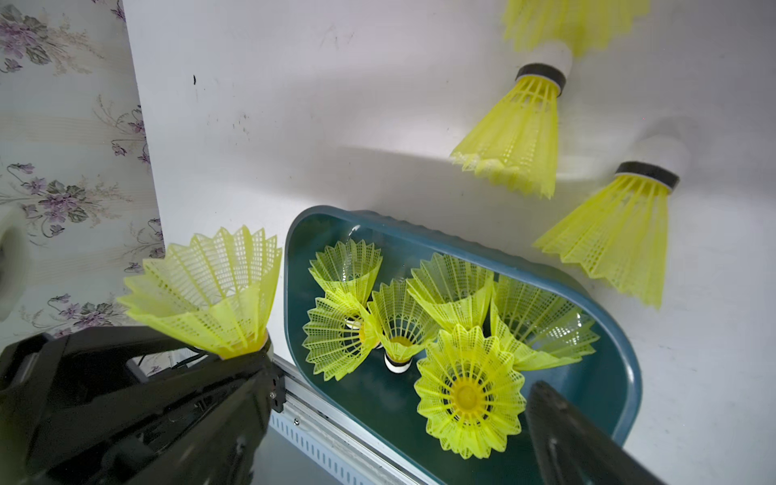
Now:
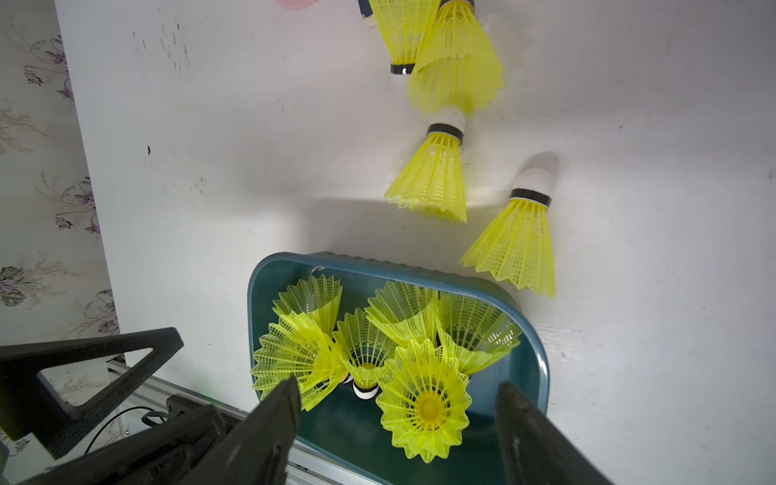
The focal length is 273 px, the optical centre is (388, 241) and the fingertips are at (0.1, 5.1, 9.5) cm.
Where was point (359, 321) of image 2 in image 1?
[395, 293]
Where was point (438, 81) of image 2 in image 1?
[541, 8]
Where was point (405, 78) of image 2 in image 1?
[499, 2]
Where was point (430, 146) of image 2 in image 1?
[521, 94]
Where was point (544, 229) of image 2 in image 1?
[662, 219]
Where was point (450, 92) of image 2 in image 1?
[556, 23]
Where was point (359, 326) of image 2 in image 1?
[394, 298]
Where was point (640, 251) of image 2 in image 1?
out of view
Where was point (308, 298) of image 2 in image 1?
[345, 263]
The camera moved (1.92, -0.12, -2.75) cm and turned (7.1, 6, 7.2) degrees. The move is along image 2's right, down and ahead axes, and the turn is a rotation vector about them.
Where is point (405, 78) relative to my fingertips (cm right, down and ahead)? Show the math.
In image 1: (499, 2)
Lens distortion: small, but non-square pixels can throw off triangulation
Depth ≈ 22.5 cm
Right of the camera ≈ 1.3 cm
Down from the camera ≈ -12.6 cm
Offset = (right, down, depth) - fingertips = (1.3, -12.6, 22.5) - (0.1, 5.1, 9.5) = (1.2, -17.7, 13.0) cm
Would closing now pinch that exact spot? no
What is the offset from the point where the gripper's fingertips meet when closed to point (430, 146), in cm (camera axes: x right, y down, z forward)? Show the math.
In image 1: (521, 94)
Lens distortion: small
Corrected for the turn = (521, 94) rotated by (-7.1, -6, -7.2) degrees = (466, 128)
Shift in x = 466 - 430 = 36 px
Pixels from centre = 466 - 388 = 78 px
Depth = (focal length · move right - pixels from centre · move ahead) / shift = (273 · 1.92 - 78 · (-2.75)) / 36 = (524.16 - (-214.5)) / 36 = 738.66 / 36 = 20.5 cm
Right of the camera ≈ 3.1 cm
Down from the camera ≈ -6.6 cm
Offset = (right, down, depth) - fingertips = (3.1, -6.6, 20.5) - (0.1, 5.1, 9.5) = (3.0, -11.7, 11.0) cm
Would closing now pinch that exact spot? no
